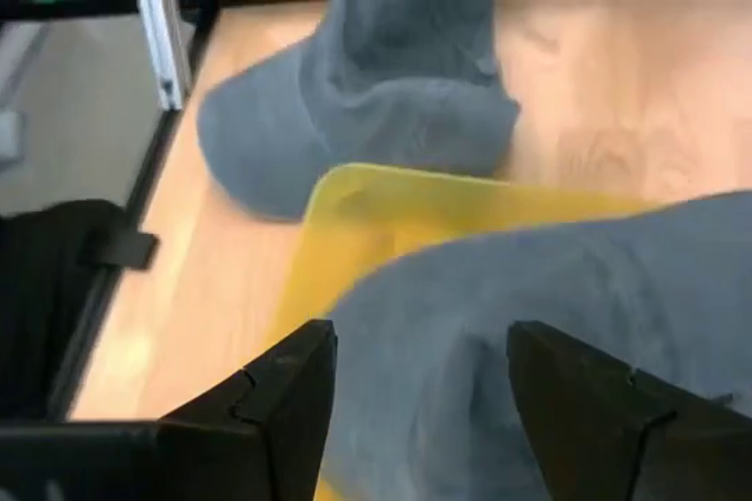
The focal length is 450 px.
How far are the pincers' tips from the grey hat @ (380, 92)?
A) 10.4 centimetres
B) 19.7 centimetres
B) 19.7 centimetres

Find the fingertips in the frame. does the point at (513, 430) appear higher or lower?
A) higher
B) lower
B) lower

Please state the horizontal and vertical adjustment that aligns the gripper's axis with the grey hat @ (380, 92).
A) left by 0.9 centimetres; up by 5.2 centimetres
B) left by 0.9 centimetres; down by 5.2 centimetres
A) left by 0.9 centimetres; up by 5.2 centimetres

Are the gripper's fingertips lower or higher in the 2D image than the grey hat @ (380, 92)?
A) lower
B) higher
A) lower

